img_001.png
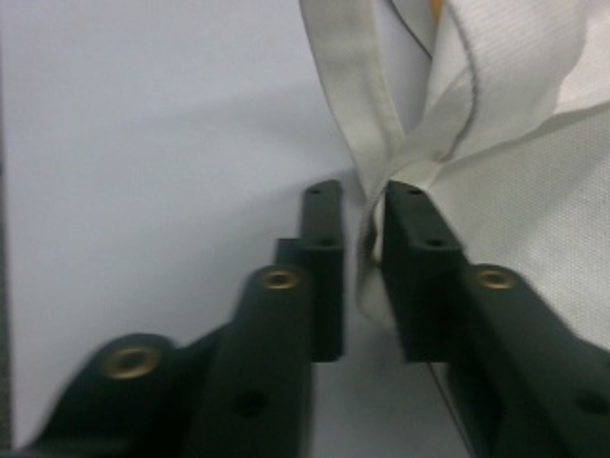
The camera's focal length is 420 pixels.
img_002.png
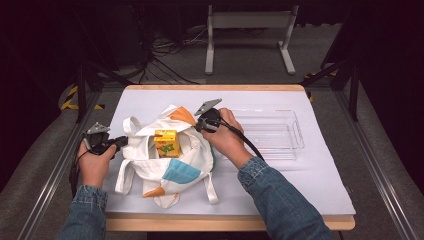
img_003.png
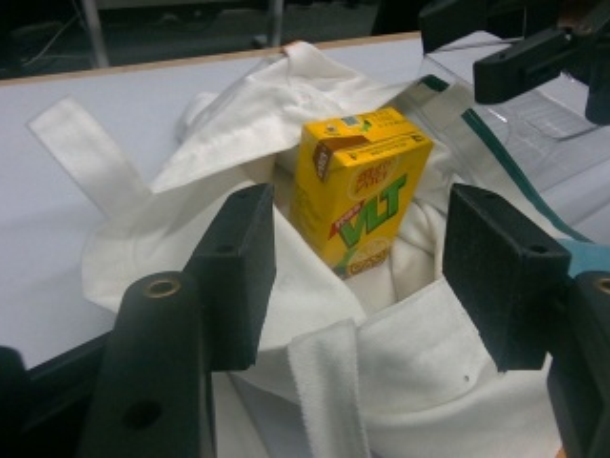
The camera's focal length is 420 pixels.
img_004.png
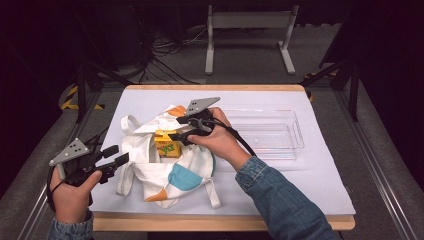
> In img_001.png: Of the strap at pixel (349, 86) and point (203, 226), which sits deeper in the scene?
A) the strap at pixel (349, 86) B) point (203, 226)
B
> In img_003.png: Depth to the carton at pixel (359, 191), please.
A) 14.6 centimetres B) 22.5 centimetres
B
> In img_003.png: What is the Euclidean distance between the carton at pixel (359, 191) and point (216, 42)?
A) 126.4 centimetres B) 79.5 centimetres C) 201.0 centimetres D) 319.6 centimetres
C
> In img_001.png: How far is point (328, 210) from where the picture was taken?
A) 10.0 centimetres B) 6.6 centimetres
A
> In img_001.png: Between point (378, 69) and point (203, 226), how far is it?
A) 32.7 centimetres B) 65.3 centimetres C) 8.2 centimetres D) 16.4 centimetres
C
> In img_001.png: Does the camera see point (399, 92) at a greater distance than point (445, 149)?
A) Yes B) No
A
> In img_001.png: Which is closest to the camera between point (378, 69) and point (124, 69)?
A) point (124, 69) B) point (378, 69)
B
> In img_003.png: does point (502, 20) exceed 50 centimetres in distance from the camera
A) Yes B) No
B
